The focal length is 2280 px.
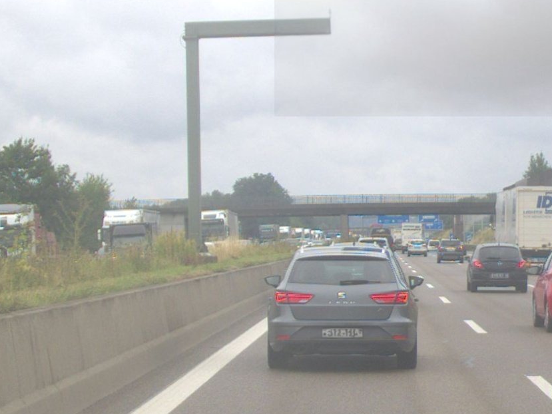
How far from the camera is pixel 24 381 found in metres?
16.2

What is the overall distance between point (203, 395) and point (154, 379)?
73.0 inches

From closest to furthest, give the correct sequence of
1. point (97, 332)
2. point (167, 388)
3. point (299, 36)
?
point (97, 332) < point (167, 388) < point (299, 36)

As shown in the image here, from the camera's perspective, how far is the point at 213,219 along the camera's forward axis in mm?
61282

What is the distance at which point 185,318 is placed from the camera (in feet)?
93.1

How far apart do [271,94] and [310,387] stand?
1489 inches

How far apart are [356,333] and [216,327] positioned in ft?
27.4

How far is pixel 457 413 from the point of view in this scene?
65.1 ft

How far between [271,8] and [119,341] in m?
39.7

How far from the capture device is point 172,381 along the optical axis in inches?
946

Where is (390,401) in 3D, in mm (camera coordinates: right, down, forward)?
(1066, 1799, 21170)

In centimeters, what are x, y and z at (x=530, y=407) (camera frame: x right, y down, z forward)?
(228, 179, 2036)

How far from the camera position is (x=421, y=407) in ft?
66.5

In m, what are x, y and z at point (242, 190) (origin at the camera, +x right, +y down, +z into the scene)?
(-0.88, -0.44, 61.11)

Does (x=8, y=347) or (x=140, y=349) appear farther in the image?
(x=140, y=349)

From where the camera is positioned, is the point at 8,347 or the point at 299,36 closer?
the point at 8,347

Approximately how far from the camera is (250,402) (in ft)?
69.3

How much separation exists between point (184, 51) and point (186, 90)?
3.38 feet

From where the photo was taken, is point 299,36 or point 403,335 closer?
point 403,335

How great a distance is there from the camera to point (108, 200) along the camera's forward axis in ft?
118

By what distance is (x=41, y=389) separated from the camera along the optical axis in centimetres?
1689

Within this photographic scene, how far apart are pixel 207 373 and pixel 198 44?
118 feet

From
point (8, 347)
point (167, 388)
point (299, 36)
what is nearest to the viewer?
point (8, 347)
